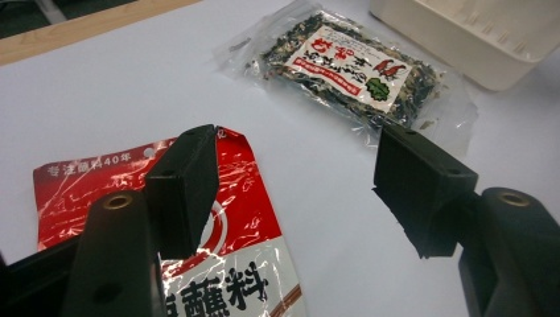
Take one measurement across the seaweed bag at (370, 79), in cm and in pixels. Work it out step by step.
True span ~ 27.7 cm
Endpoints: (250, 29), (471, 122)
Span in the image = sqrt((471 - 250)**2 + (122 - 29)**2) = 240 px
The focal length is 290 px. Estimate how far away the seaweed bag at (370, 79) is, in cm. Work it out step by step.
Depth = focal length * true span / span in the image = 290 * 27.7 / 240 = 33.5 cm
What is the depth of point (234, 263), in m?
0.197
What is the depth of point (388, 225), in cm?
23.4
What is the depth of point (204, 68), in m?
0.309
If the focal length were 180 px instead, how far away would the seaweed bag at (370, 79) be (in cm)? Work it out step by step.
Depth = focal length * true span / span in the image = 180 * 27.7 / 240 = 20.8 cm
